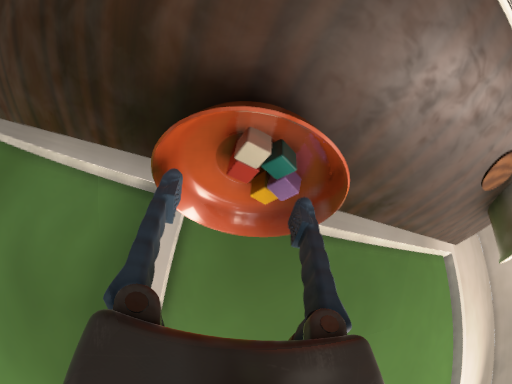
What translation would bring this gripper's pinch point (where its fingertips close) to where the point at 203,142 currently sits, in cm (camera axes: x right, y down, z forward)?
(-3.3, -5.3, 0.5)

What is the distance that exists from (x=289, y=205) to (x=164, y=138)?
16.2 cm

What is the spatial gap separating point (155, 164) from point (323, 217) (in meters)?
0.171

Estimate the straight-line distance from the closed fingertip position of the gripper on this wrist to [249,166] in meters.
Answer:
0.031

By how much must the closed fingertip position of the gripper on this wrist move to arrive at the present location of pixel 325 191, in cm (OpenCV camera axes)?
(8.7, -0.7, 2.0)

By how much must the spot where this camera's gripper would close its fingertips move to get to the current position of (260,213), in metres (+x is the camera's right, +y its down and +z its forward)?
(0.022, 0.021, 0.079)

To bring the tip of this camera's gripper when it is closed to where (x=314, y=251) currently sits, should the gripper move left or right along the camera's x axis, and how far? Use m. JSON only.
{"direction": "right", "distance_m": 0.052}

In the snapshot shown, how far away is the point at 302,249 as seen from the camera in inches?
5.41

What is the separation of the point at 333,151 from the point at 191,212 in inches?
6.67

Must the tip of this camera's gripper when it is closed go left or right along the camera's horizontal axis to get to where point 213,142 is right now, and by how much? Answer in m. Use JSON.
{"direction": "left", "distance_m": 0.024}

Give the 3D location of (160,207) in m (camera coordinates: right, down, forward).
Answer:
(-0.060, 0.010, 0.116)

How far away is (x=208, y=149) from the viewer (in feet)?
0.628

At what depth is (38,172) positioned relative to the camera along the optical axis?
0.824 feet

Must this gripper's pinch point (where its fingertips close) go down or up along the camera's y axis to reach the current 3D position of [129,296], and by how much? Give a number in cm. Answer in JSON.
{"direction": "down", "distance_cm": 3.1}

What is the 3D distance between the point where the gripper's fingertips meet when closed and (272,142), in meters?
0.061

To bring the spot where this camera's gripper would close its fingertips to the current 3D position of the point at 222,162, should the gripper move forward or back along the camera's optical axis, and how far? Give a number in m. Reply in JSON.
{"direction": "forward", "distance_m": 0.034}

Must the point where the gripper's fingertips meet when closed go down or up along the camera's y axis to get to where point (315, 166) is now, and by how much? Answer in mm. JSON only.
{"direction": "up", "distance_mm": 32}

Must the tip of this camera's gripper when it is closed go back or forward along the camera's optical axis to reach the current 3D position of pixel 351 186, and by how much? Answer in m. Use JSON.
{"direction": "forward", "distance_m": 0.057}

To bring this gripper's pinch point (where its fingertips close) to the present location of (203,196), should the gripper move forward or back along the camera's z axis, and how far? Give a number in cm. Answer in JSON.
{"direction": "forward", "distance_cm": 6.1}

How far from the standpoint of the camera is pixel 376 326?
0.330 metres
